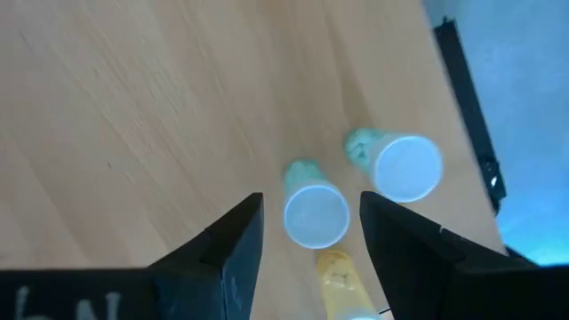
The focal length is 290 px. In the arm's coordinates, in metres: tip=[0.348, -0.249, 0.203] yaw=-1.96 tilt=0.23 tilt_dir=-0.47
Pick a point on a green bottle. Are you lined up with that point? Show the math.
Green bottle: at (313, 212)
Going straight down, the gripper lands at: (309, 206)
Error right in the picture ≈ 0.001 m
Error up in the picture ≈ -0.002 m
Picture right, in the arm's axes = (cos(yaw), sin(yaw)) = (cos(-1.96), sin(-1.96)) = (-0.379, -0.925)
Picture up, in the arm's axes = (-sin(yaw), cos(yaw)) = (0.925, -0.379)
Move = error right * picture right + error up * picture up = 0.001 * (-0.379, -0.925) + (-0.002) * (0.925, -0.379) = (-0.002, 0.000) m
Target = tip + move = (0.348, -0.249) + (-0.002, 0.000) = (0.346, -0.249) m
Distance to move = sqrt((-0.002)^2 + 0.000^2) = 0.002 m
Lined up (within 0.02 m)? 0.002 < 0.02, so yes
